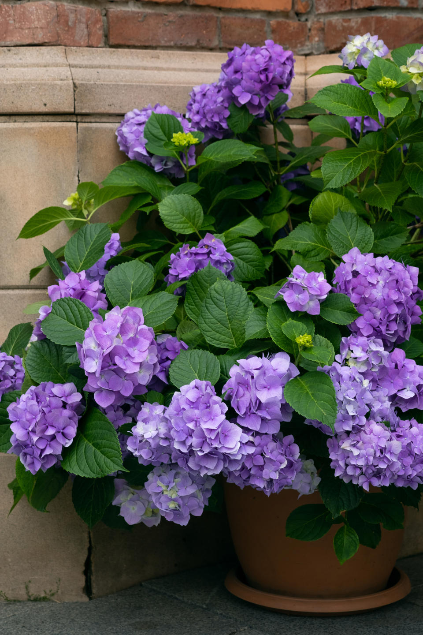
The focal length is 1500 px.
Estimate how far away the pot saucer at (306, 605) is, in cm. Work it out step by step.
Edges: (230, 593), (410, 589)
Physical size ≈ 29.3 cm
Apparent size = √((410 − 230)² + (593 − 589)²) = 180 px
Depth = focal length × physical size ÷ apparent size = 1500 × 29.3 ÷ 180 = 244.2 cm
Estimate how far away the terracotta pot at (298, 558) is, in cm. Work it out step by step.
Edges: (230, 530), (400, 549)
Physical size ≈ 27.9 cm
Apparent size = √((400 − 230)² + (549 − 530)²) = 171 px
Depth = focal length × physical size ÷ apparent size = 1500 × 27.9 ÷ 171 = 244.7 cm
